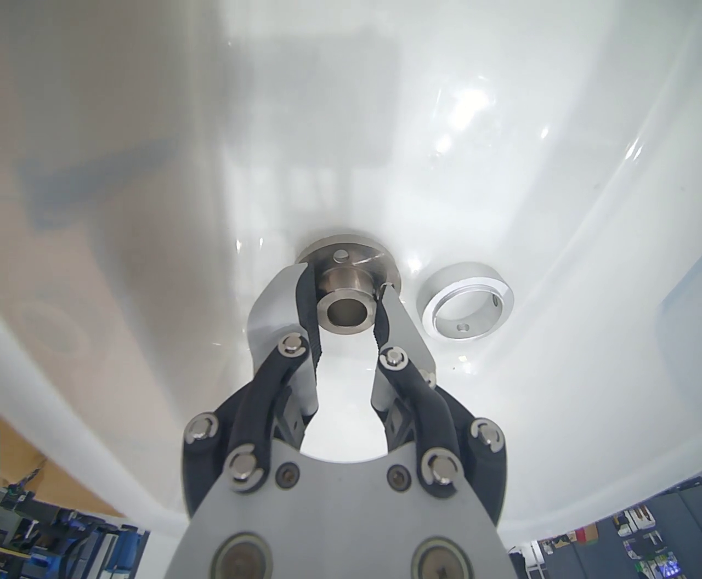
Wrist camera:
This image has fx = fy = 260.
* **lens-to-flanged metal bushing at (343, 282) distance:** 12 cm
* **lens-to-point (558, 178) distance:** 11 cm
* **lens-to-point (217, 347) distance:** 14 cm
